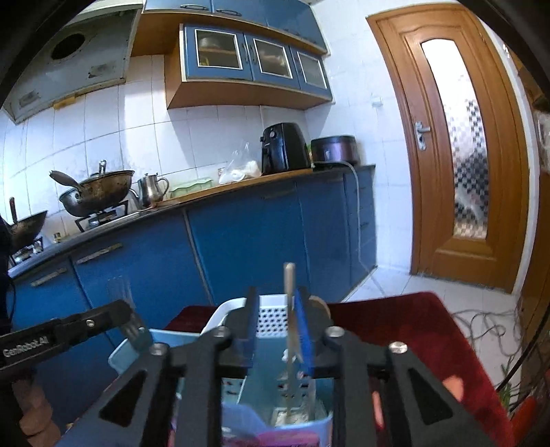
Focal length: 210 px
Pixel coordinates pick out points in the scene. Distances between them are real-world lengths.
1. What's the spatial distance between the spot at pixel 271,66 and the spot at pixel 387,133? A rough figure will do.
840 millimetres
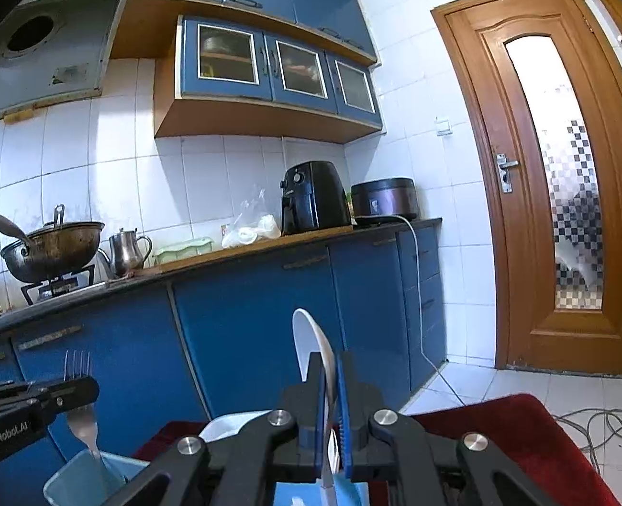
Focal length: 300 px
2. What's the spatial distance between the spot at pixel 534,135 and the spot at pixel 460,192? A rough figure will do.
476 millimetres
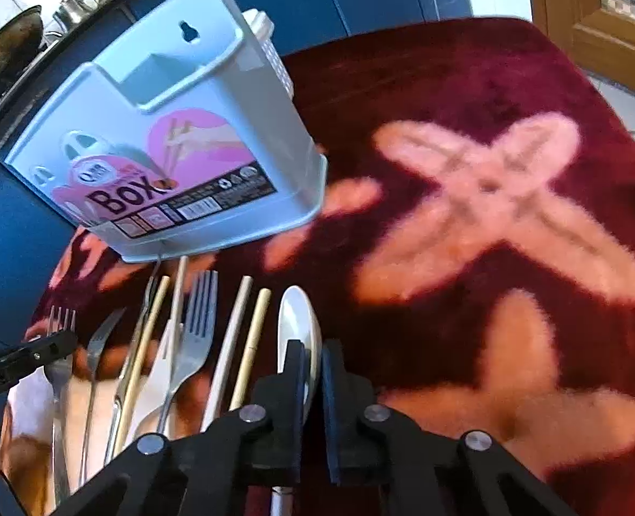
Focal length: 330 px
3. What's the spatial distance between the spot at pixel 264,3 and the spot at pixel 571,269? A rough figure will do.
791 millimetres
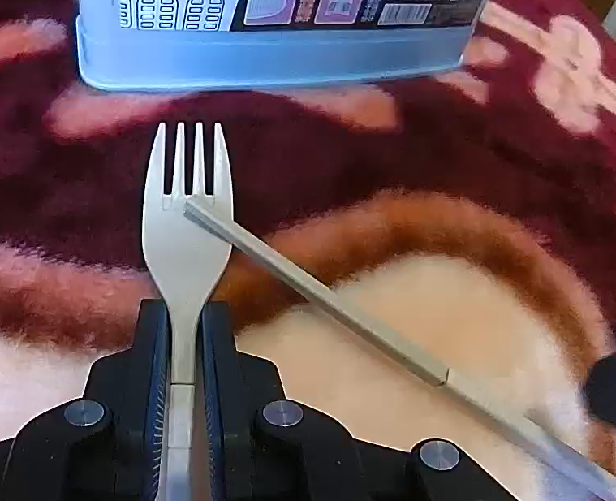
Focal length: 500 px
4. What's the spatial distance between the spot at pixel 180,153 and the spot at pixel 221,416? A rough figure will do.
88 millimetres
